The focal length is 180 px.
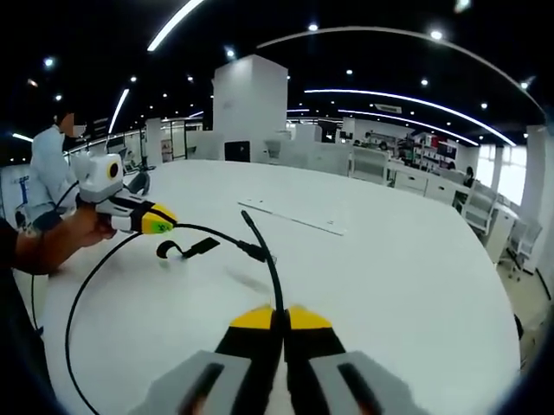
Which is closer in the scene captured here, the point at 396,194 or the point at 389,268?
the point at 389,268

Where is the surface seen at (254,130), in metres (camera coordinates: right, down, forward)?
(-0.420, -1.533, 2.812)

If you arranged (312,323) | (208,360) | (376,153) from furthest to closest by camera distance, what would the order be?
(376,153)
(312,323)
(208,360)

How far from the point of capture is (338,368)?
1.87 inches

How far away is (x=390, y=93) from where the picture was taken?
10.840 ft

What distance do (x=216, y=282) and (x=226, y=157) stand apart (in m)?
2.933

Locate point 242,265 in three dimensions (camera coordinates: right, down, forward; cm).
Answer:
(-5.5, 6.9, 27.1)

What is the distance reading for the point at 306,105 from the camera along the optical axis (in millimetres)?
5640

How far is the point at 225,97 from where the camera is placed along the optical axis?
271.4 cm

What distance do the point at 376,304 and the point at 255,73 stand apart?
3.402 meters

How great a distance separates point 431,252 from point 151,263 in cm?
55.7

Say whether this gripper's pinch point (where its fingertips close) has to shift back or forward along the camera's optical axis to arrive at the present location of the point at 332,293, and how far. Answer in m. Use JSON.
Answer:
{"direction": "forward", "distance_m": 0.093}

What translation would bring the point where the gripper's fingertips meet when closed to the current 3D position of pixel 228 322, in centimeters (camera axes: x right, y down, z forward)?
(-6.7, 5.9, 5.0)

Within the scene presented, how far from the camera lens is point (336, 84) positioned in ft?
12.895

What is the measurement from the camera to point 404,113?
444.6 centimetres

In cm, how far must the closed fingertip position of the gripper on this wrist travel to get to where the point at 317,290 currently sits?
11.4

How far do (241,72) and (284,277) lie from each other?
3.442 m

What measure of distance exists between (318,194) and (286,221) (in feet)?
0.786

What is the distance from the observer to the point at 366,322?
0.568ft

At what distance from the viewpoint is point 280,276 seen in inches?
9.96

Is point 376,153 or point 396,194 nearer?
point 396,194

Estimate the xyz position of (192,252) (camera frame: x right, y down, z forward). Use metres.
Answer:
(-0.152, 0.055, 0.293)

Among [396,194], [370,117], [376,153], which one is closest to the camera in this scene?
[396,194]

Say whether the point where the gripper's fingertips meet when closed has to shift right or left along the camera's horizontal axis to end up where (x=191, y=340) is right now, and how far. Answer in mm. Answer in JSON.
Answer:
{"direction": "left", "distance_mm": 104}

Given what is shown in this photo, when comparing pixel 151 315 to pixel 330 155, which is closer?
pixel 151 315

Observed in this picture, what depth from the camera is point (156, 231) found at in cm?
22.0

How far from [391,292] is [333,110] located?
6.889 meters
